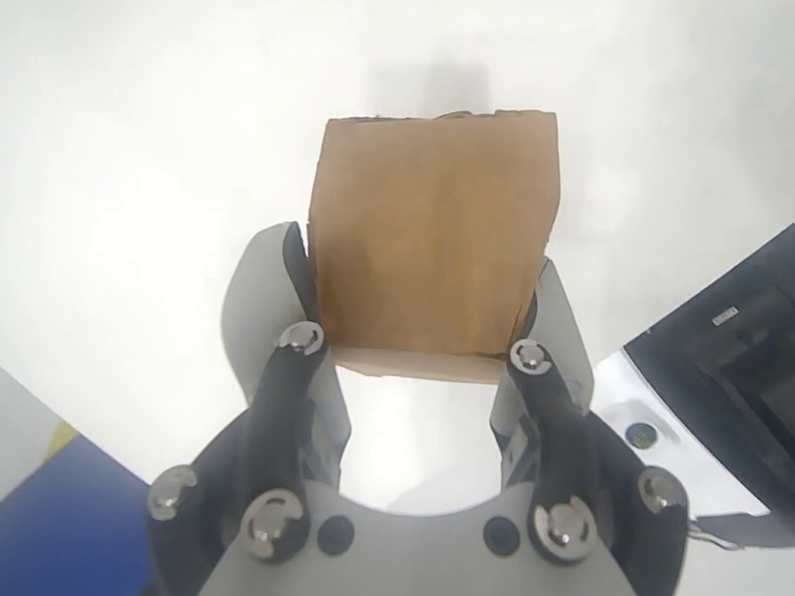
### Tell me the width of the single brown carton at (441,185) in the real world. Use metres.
0.070 metres

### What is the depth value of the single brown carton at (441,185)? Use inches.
4.5 inches

